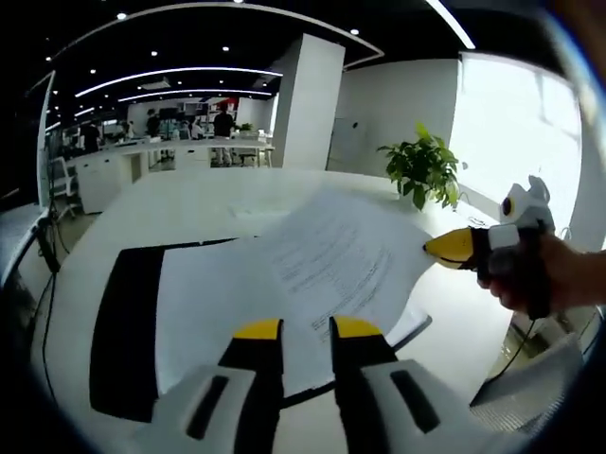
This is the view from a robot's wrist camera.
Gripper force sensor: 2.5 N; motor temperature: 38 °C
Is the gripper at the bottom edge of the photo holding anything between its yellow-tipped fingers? No, its two fingers are apart and don't appear to be gripping anything.
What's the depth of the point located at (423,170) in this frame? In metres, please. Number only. 0.67
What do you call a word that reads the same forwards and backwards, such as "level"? It is called a palindrome.
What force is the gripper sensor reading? 2.5 N
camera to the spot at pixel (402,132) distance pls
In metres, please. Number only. 2.39
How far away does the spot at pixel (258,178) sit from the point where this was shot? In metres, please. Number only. 0.84
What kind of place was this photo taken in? It looks like an open office with white tables and a dark ceiling with strip lights.
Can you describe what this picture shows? A wide-angle view of a white table in an office, with printed paper lying over a black item, a green plant, a hand holding a yellow-tipped gripper device on the right, and people in the background.
